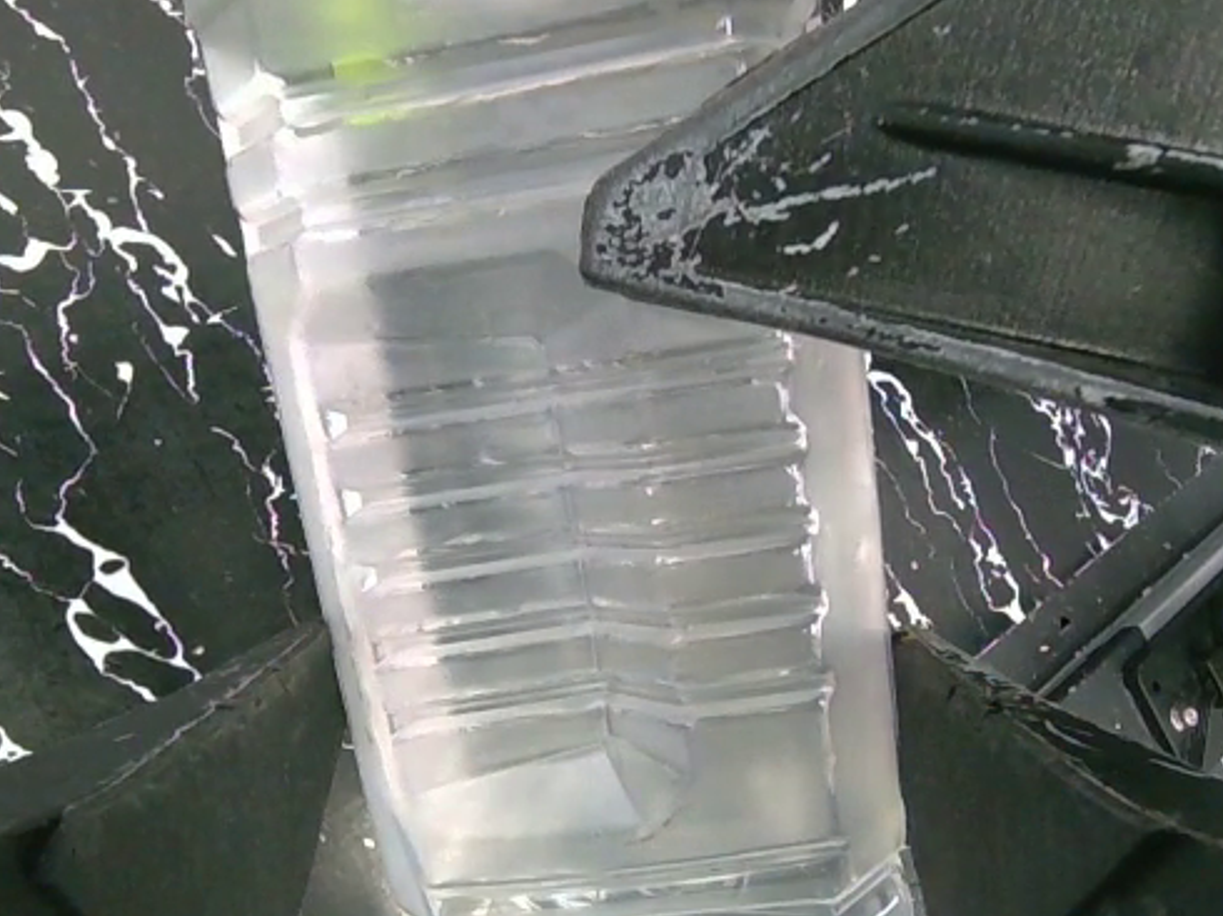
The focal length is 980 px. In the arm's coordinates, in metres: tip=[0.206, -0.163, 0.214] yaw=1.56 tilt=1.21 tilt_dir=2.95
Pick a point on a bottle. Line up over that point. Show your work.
Bottle: at (590, 507)
Spot straight below the gripper: (612, 644)
Error right in the image ≈ -0.015 m
Error up in the image ≈ 0.013 m
Image right, in the arm's axes = (cos(yaw), sin(yaw)) = (cos(1.56), sin(1.56)) = (0.011, 1.000)
Image up, in the arm's axes = (-sin(yaw), cos(yaw)) = (-1.000, 0.011)
Move = error right · image right + error up · image up = -0.015 · (0.011, 1.000) + 0.013 · (-1.000, 0.011) = (-0.013, -0.015) m
Target = tip + move = (0.206, -0.163) + (-0.013, -0.015) = (0.193, -0.178) m
Distance to move = √((-0.013)² + (-0.015)²) = 0.01985 m
Already lined up (within 0.02 m)? 0.01985 < 0.02, so yes
